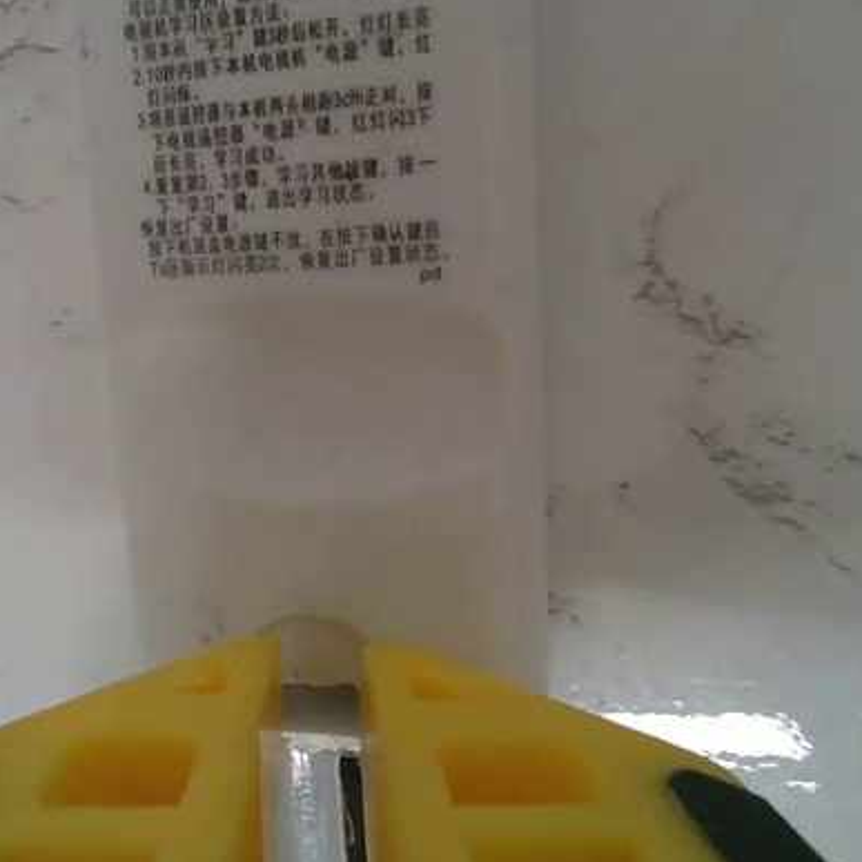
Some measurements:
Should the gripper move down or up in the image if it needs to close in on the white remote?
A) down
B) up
B) up
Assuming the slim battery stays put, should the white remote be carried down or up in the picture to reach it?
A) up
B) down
B) down
